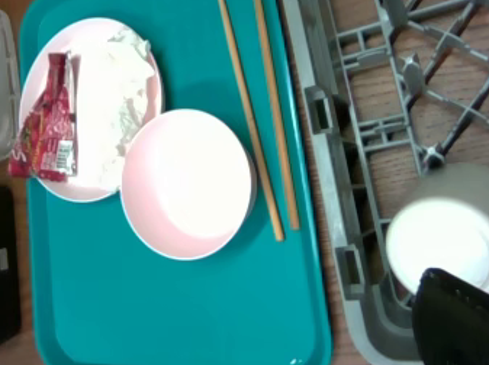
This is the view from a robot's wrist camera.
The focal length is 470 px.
Am I, at my fingertips, closer than 48 centimeters to the chopstick seen at (225, 16)? Write 1 for yes and 0 for no. 1
Is the small white cup seen at (463, 229) rightward of where the gripper currently is? Write 1 for yes and 0 for no. 1
The small white cup seen at (463, 229): still ahead of the fingertips after they advance 5 centimeters in the direction they face? Write 1 for yes and 0 for no. 1
